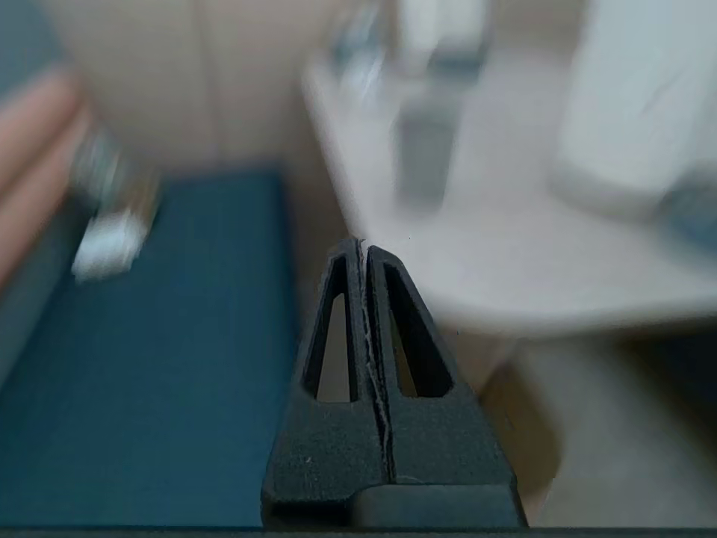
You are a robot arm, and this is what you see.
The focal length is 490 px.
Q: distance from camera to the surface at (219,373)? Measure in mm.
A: Roughly 794 millimetres.
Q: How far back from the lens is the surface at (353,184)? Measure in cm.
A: Roughly 69.6 centimetres.
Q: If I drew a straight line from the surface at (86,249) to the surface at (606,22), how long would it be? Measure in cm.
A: Roughly 107.6 centimetres.
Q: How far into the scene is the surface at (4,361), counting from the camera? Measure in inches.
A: Roughly 31.9 inches.
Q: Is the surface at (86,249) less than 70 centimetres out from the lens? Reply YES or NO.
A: NO.
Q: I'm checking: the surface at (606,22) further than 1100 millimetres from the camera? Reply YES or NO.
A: NO.
